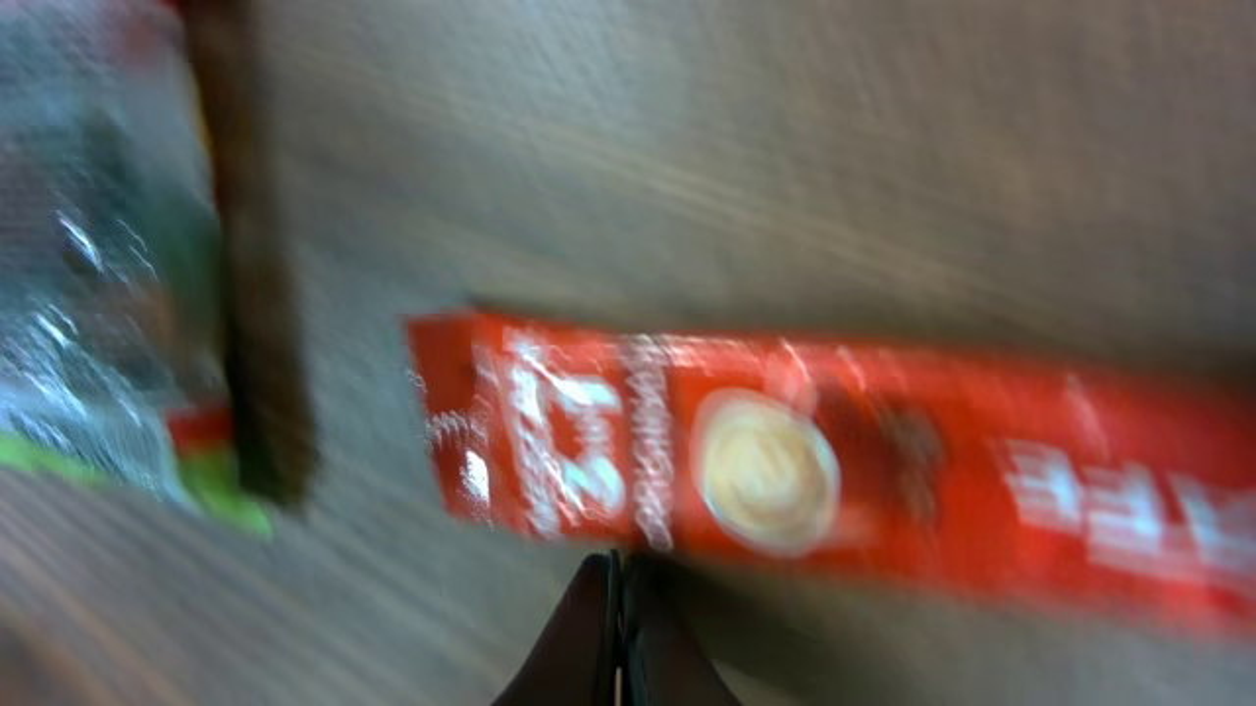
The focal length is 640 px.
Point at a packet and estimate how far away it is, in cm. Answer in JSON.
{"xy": [966, 473], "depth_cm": 6.4}
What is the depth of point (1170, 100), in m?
0.061
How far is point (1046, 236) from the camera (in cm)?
6.7
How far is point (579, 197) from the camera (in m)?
0.087
